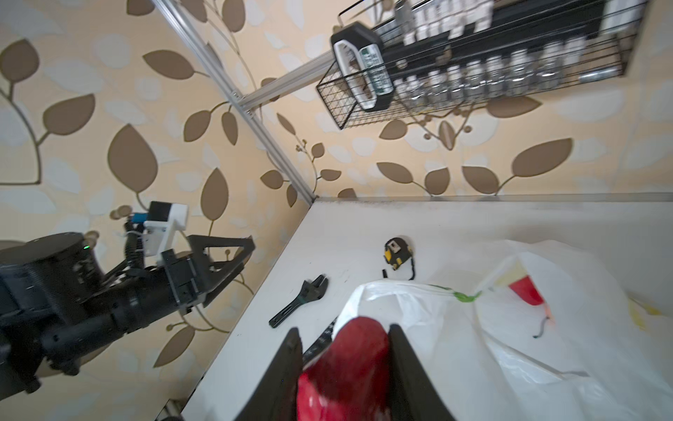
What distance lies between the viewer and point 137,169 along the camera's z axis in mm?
598

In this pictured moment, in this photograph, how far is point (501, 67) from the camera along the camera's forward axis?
27.7 cm

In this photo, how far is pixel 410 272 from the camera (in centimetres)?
55.4

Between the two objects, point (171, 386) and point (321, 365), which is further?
point (171, 386)

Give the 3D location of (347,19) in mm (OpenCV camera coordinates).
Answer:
(6, -341, 465)

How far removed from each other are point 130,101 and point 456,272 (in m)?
0.861

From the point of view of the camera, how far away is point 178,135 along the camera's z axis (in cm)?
66.3

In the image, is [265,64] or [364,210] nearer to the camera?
[265,64]

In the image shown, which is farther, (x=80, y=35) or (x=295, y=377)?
(x=80, y=35)

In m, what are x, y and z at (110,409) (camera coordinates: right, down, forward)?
(-0.563, 0.462, 0.569)

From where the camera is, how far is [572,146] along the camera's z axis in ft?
1.468

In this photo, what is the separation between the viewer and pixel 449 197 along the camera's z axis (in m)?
0.661

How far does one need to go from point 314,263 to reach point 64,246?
0.557m

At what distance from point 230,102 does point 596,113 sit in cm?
89.9

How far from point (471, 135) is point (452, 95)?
0.233 metres

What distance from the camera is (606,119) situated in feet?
1.304

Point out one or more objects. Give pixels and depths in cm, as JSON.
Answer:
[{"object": "plastic bag", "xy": [546, 346], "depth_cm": 36.1}, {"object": "red-pink round fake fruit", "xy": [358, 364], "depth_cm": 7.6}]

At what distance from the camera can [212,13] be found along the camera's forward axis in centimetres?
59.6
